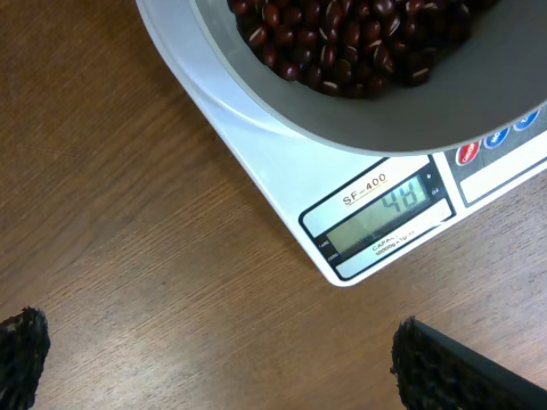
**Estimate how far the scale display at column 405, row 198 sits to the left or right of the gripper tips.**
Right 88mm

**move needed by the fingertips to reach the bowl at column 524, row 57, gripper frame**
Right 87mm, then up 64mm, then forward 44mm

**How far must the end effector move forward until its tips are level with the scale display at column 405, row 198?**
About 94mm

